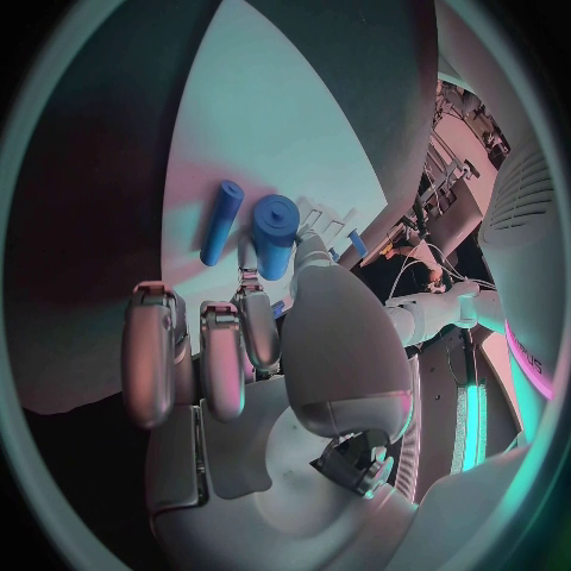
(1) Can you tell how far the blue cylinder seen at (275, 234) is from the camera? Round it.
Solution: 4 in
